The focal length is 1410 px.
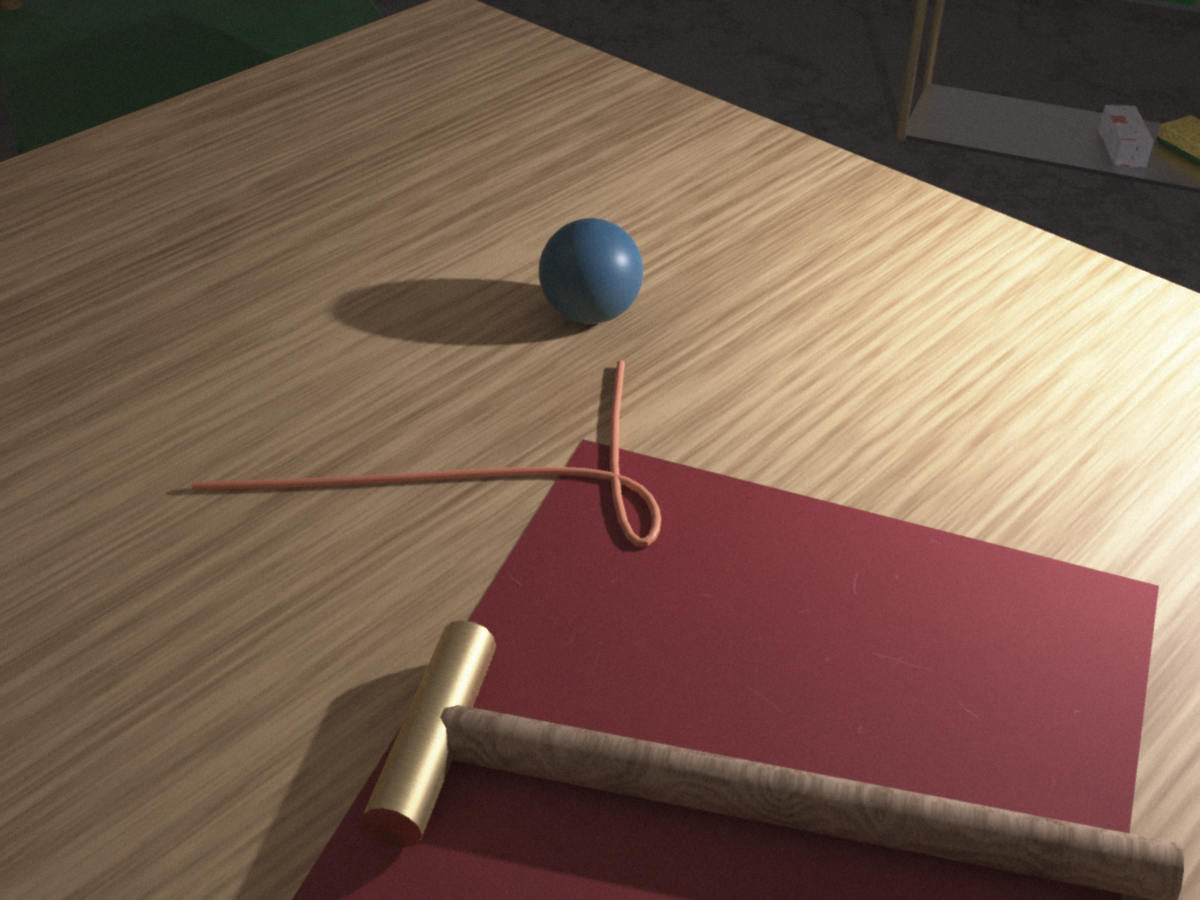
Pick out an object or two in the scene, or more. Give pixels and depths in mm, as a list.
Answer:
- hammer (730, 788): 602 mm

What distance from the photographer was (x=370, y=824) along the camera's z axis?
0.60m

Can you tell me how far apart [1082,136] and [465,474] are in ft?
6.41

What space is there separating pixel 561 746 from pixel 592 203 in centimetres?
51.4

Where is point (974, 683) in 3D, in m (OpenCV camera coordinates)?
(0.180, 0.112, 0.678)

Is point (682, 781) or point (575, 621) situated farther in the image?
point (575, 621)

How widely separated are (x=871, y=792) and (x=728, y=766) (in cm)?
6.1

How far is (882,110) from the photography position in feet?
8.25

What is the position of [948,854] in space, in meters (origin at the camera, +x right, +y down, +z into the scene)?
(0.146, 0.169, 0.590)

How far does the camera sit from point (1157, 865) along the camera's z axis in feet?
1.88

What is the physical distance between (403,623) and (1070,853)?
32.8 centimetres

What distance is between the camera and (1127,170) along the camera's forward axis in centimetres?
233.6

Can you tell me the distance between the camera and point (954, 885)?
0.59 m

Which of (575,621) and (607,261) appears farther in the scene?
(607,261)

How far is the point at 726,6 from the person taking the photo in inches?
112.92

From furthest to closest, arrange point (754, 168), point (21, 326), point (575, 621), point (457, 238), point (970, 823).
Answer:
point (754, 168) > point (457, 238) > point (21, 326) > point (575, 621) > point (970, 823)

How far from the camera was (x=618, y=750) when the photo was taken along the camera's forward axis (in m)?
0.61

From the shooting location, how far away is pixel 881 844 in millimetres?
597
